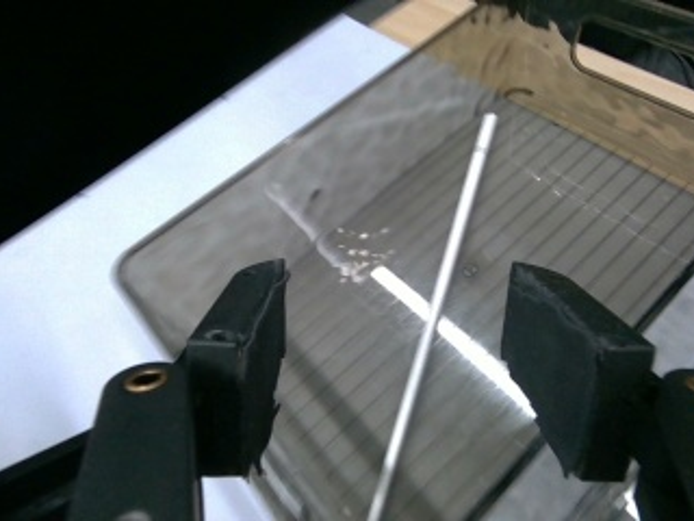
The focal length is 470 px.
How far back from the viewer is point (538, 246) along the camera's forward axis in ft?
0.80

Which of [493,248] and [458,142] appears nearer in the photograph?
[493,248]

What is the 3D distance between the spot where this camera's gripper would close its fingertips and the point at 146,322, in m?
0.10

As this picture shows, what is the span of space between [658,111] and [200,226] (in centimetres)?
24.1

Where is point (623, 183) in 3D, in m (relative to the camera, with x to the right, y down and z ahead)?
(0.150, -0.042, 0.254)

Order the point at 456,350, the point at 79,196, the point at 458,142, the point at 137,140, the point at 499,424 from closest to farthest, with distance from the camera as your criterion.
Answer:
1. the point at 499,424
2. the point at 456,350
3. the point at 458,142
4. the point at 79,196
5. the point at 137,140

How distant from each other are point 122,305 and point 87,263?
0.04 meters

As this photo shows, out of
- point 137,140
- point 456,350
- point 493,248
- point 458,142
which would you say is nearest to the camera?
point 456,350

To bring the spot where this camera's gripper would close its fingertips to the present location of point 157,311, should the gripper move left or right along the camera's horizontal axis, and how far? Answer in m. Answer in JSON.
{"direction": "left", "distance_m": 0.090}

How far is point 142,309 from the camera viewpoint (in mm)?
178

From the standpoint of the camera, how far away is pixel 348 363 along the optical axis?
23.0 centimetres

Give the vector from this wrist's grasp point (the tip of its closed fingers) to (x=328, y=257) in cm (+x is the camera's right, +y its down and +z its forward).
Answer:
(-1.9, -1.0, 15.1)

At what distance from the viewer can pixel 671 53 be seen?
0.791 ft

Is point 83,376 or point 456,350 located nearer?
point 456,350

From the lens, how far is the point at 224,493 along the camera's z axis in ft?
0.69

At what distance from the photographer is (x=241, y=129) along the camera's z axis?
33.5 cm

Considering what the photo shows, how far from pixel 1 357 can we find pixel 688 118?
1.300ft

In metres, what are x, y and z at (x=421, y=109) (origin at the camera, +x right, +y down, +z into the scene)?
(0.041, -0.084, 0.261)

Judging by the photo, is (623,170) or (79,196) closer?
(623,170)

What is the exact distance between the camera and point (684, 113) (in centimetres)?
23.7

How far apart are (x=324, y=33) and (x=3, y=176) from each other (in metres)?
0.26

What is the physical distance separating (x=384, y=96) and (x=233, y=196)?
0.302 feet

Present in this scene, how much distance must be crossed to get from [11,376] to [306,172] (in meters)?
0.20

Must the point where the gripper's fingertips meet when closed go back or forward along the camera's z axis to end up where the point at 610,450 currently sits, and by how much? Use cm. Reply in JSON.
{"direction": "back", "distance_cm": 4.0}

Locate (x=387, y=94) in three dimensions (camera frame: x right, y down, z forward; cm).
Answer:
(2.0, -8.3, 23.5)

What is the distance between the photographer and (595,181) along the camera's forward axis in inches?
10.15

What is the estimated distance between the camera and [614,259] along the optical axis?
0.764ft
